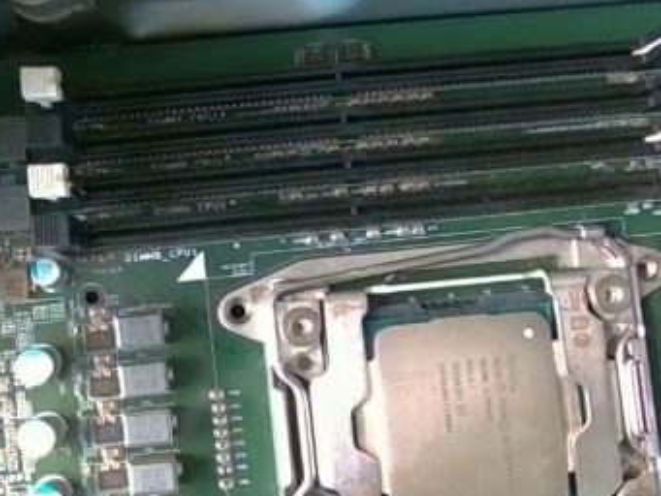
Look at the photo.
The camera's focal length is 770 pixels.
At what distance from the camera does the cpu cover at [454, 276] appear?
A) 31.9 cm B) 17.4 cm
B

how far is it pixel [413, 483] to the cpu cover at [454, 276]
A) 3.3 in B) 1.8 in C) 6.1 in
B

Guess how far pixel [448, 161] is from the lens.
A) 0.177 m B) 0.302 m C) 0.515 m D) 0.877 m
A

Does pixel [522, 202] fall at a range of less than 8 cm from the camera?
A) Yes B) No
B

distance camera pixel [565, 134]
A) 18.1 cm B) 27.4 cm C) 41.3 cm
A

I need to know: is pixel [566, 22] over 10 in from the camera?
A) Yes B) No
B

